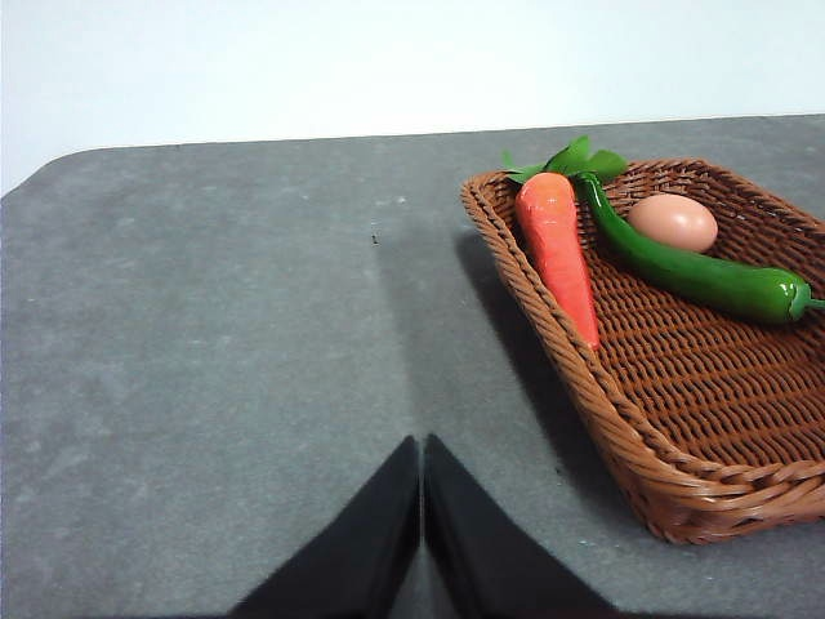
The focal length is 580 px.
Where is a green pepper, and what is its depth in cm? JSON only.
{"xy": [768, 295], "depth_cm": 32.4}
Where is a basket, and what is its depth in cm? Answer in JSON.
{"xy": [700, 402], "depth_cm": 29.4}
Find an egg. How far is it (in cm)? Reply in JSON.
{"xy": [674, 219], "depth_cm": 40.0}
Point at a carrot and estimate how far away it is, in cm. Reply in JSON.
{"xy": [545, 200], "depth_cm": 37.9}
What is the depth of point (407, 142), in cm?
69.8
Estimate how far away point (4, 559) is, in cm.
24.1
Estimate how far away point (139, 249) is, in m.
0.474
